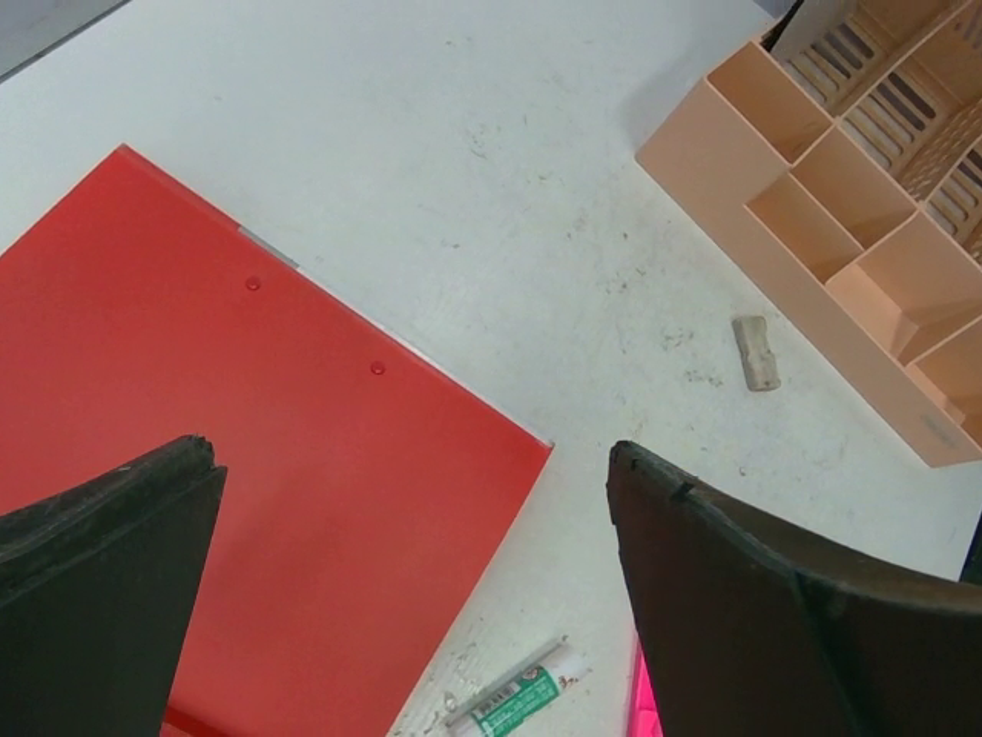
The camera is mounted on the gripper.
How much lateral travel brings the tool tip in line with the small grey eraser? A rough figure will do.

Right: 23 centimeters.

